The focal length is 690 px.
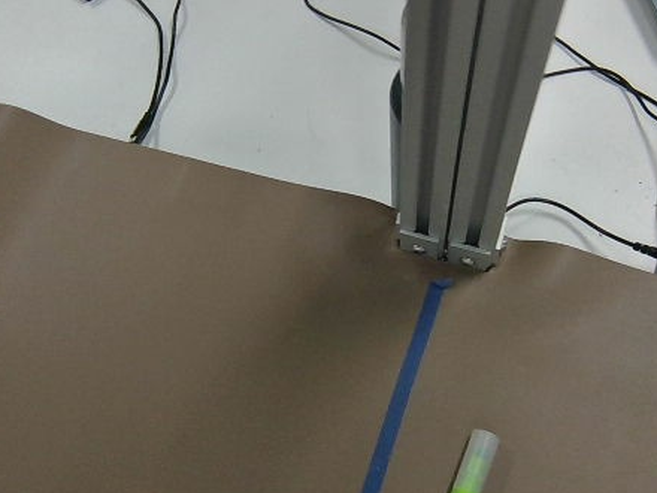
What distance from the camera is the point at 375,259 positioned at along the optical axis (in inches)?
18.03

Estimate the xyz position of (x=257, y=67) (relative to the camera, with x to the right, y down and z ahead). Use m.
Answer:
(-0.069, -0.176, 0.688)

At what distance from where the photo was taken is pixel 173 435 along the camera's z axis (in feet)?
1.368

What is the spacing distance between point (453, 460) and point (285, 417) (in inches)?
4.02

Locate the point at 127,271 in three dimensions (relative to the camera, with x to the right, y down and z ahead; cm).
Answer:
(-13.5, 1.7, 47.4)

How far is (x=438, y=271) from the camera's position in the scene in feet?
1.469

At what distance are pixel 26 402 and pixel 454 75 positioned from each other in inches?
12.80

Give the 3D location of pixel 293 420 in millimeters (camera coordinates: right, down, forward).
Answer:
(-21, 105, 414)

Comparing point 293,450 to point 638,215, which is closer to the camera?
point 293,450

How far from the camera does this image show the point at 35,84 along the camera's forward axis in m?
0.703

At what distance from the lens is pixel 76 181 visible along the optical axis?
1.687ft

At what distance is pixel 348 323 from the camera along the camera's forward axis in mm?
439

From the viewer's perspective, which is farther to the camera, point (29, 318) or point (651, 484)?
point (29, 318)

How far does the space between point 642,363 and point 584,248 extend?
16.6cm

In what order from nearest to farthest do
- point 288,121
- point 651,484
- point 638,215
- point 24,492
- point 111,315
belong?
point 651,484, point 24,492, point 111,315, point 638,215, point 288,121

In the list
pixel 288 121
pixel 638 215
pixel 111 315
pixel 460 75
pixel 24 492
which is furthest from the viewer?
pixel 288 121

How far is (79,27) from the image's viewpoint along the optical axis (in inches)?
29.01

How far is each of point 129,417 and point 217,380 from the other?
5.7cm

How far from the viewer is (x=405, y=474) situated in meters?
0.392

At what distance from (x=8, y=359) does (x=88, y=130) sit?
0.283 m

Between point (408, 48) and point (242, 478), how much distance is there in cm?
25.6

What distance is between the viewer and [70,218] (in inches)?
19.65
